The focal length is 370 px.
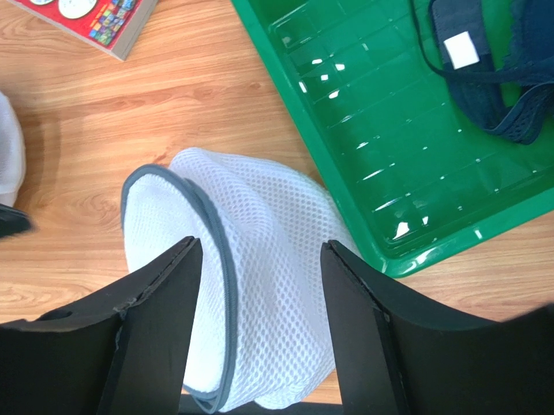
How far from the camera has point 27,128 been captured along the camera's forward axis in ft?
1.236

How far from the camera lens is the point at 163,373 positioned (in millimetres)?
98

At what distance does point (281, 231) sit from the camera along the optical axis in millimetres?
221

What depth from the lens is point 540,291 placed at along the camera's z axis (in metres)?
0.261

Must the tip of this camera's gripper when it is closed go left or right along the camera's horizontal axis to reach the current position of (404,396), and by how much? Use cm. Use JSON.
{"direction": "right", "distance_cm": 3.0}

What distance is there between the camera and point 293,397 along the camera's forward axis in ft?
0.713

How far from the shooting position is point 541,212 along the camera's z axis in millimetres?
210

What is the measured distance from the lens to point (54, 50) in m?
0.380

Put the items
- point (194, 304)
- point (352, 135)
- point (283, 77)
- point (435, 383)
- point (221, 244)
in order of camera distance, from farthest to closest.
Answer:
point (352, 135) → point (283, 77) → point (221, 244) → point (194, 304) → point (435, 383)

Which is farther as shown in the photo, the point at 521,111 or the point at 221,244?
the point at 521,111

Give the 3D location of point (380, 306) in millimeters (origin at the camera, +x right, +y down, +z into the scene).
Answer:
(23, 22, 83)

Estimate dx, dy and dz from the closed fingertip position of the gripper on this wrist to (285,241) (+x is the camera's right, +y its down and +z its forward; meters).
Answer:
(0.012, 0.003, 0.070)

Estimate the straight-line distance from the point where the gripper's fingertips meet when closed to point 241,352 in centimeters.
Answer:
7.1

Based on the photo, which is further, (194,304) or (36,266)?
(36,266)

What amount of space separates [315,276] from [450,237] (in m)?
0.082

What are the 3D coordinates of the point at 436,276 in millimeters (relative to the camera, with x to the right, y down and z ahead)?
(116, 51, 275)

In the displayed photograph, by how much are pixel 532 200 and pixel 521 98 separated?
0.065 metres

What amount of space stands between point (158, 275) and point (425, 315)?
70 millimetres

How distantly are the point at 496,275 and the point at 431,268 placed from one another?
0.042 m

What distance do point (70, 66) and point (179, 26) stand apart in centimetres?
12.6

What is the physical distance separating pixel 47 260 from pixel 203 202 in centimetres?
24.1

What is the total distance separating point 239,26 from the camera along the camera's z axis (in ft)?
1.096

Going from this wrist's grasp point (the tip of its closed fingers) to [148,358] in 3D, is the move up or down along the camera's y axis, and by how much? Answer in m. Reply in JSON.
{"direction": "down", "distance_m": 0.018}

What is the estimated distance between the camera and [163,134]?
1.114 ft

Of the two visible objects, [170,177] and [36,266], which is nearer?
[170,177]

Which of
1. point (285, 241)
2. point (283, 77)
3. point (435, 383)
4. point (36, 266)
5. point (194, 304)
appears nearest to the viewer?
point (435, 383)

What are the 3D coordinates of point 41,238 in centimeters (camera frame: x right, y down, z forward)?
(-23.5, 3.1, 35.8)
